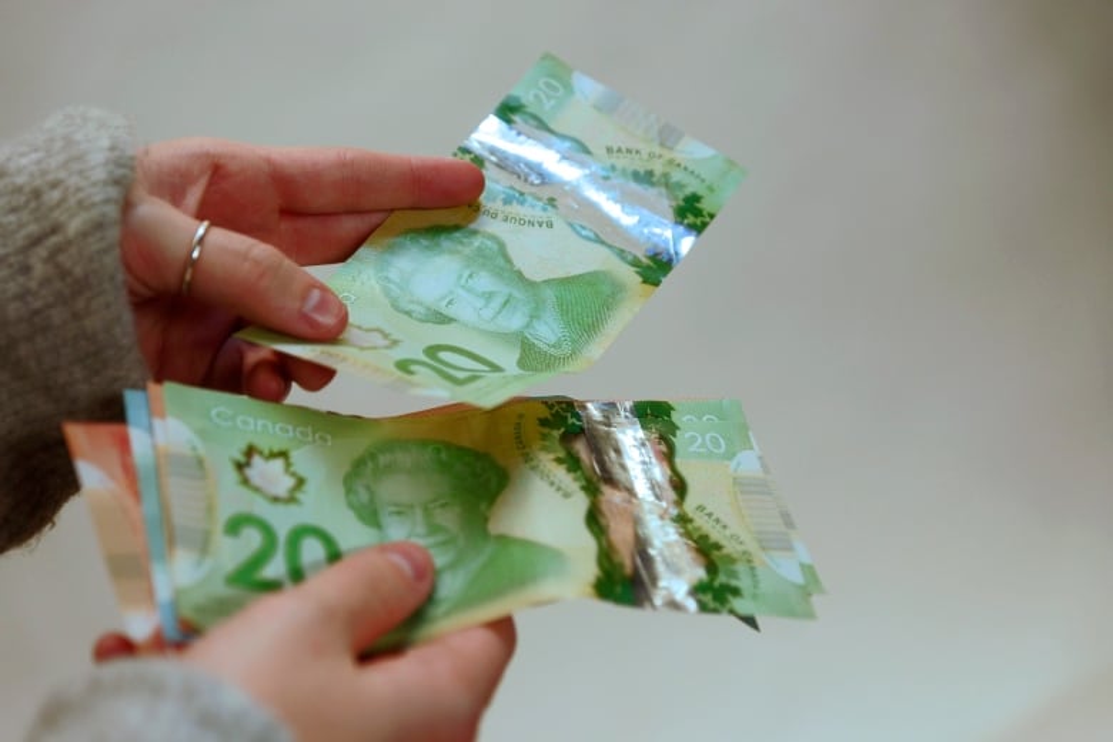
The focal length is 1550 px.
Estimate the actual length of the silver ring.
2 cm

